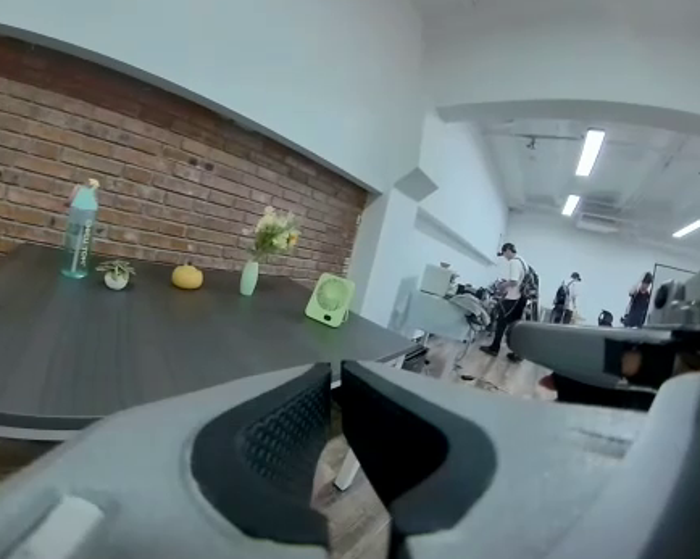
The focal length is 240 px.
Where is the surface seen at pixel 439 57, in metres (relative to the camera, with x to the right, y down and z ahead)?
(0.743, -1.729, 1.397)

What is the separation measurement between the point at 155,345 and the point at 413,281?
2423 millimetres

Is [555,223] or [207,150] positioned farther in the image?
[555,223]

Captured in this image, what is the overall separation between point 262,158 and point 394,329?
1.872m

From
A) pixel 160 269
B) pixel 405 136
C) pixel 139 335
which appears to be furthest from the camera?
pixel 405 136

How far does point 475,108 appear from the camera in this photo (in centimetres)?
134.5

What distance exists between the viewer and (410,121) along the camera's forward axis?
1.457 meters

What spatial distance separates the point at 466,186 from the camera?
2.790 meters

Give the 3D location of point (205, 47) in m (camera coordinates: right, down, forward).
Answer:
(-0.531, -0.833, 0.562)

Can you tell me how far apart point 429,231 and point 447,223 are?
0.748ft

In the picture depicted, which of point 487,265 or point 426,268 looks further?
point 487,265

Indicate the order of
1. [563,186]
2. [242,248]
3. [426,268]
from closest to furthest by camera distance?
[242,248], [426,268], [563,186]

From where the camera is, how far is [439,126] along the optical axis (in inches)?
60.16

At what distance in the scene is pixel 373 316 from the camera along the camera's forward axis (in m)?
1.801

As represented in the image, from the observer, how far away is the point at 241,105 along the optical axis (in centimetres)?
75.7

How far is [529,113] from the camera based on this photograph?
118.8cm

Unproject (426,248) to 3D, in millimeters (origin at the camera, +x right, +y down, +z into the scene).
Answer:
(883, -340, 2731)

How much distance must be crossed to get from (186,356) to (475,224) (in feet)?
12.517

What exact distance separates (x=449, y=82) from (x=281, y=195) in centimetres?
149.6

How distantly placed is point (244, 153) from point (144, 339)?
35.81 inches

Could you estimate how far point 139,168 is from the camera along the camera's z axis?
2.213ft

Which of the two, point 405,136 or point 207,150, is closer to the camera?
point 207,150

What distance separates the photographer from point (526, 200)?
4916 mm
